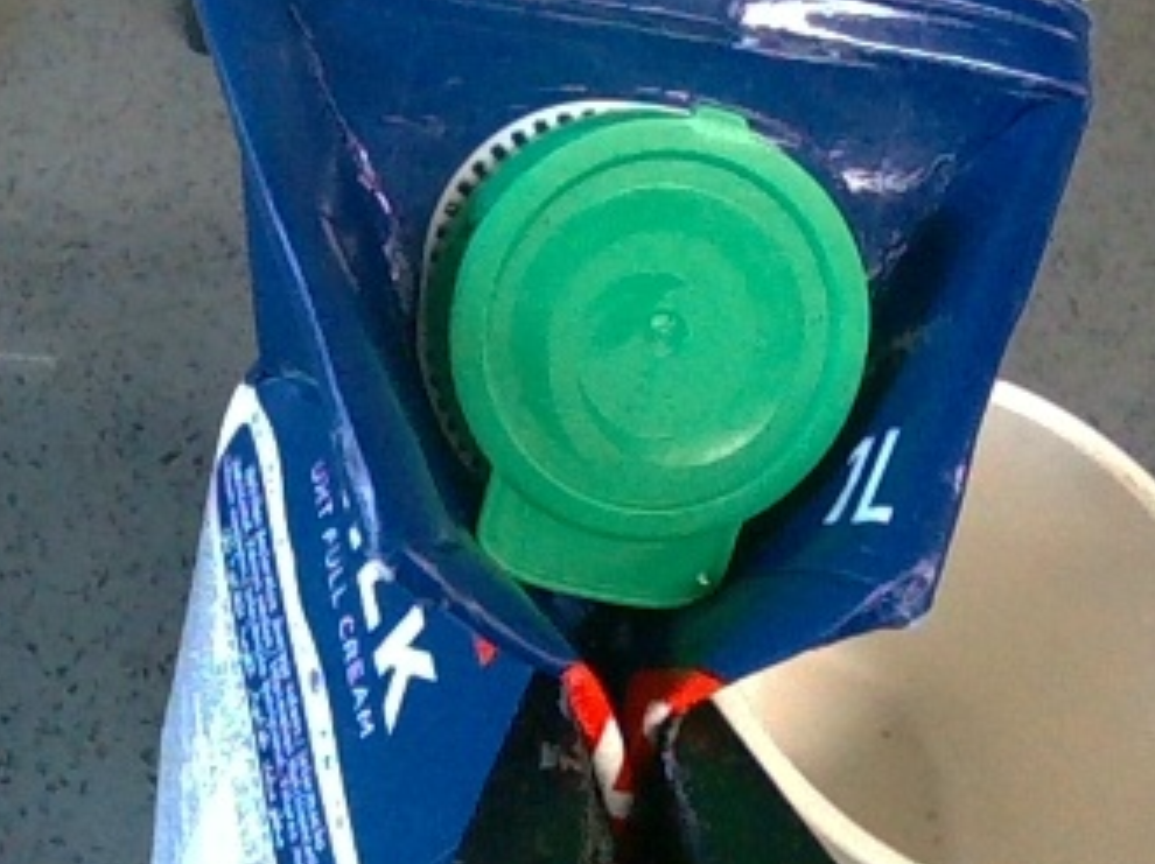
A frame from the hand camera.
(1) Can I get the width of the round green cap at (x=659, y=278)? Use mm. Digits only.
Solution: 28
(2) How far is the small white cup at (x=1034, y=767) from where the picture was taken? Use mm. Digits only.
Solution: 257
